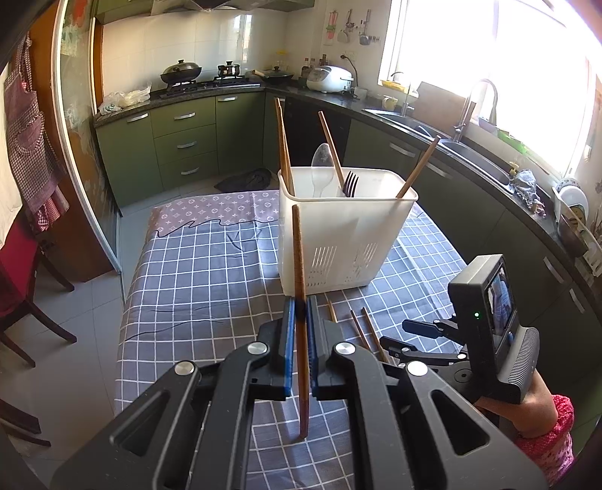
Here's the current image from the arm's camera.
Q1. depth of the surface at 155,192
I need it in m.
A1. 1.501 meters

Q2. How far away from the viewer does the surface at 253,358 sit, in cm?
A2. 7.3 centimeters

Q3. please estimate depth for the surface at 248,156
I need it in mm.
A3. 1833 millimeters

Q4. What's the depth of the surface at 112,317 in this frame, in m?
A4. 0.886 meters

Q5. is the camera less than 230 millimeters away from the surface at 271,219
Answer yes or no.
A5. no

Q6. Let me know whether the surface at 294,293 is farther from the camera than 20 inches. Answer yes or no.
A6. no

